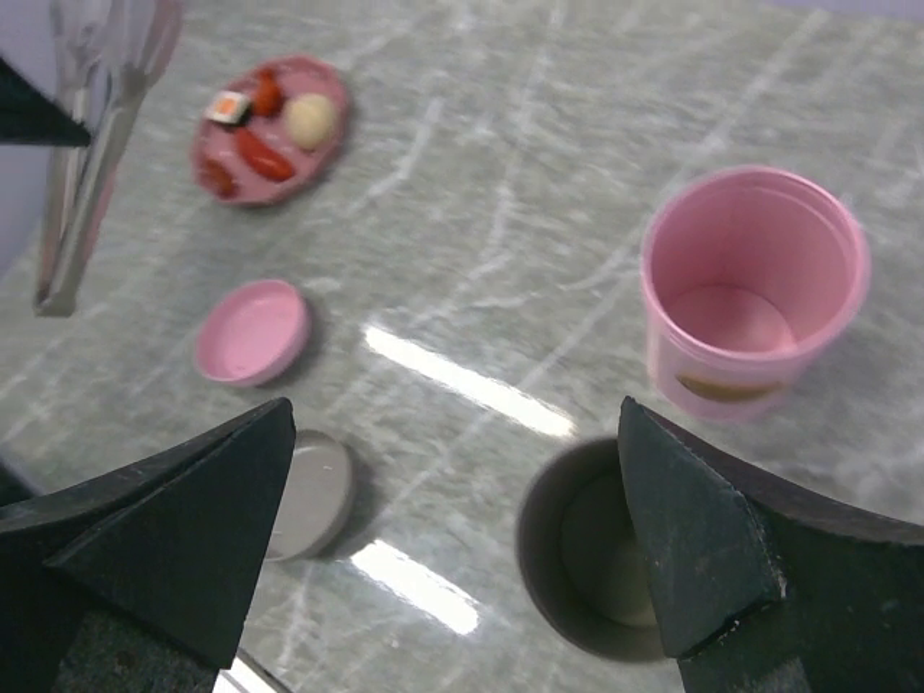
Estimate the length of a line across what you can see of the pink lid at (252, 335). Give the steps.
Actual size ≈ 11.2 cm
Opposite edges: (213, 380), (295, 288)
Apparent size = √((295 - 213)² + (380 - 288)²) = 123 px
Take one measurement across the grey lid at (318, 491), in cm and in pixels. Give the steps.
Actual size ≈ 10.1 cm
Opposite edges: (302, 556), (332, 440)
Apparent size = √((332 - 302)² + (556 - 440)²) = 120 px
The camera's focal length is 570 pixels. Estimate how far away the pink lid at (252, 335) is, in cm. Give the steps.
Depth = focal length · actual size / apparent size = 570 · 11.2 / 123 = 51.9 cm
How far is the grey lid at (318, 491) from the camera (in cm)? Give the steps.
Depth = focal length · actual size / apparent size = 570 · 10.1 / 120 = 48.0 cm
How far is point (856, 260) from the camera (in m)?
0.275
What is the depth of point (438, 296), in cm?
51.2
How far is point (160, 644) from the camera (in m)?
0.088
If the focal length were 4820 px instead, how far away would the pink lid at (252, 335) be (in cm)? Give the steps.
Depth = focal length · actual size / apparent size = 4820 · 11.2 / 123 = 438.9 cm
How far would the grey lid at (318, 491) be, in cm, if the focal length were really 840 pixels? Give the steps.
Depth = focal length · actual size / apparent size = 840 · 10.1 / 120 = 70.7 cm
